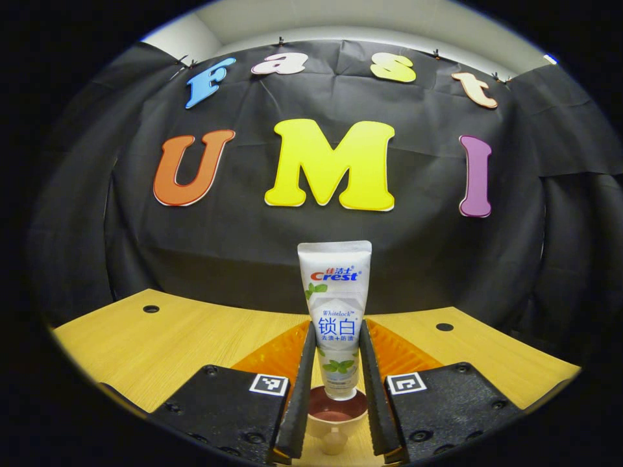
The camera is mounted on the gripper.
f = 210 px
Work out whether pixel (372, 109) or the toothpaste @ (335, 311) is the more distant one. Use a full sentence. Given pixel (372, 109) and the toothpaste @ (335, 311), the farther one from the lens is pixel (372, 109).
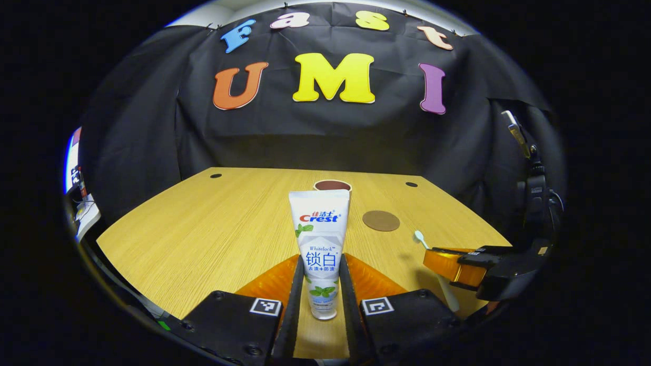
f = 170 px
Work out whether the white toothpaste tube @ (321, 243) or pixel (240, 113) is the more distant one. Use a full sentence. Given the white toothpaste tube @ (321, 243) and pixel (240, 113), the farther one from the lens is pixel (240, 113).
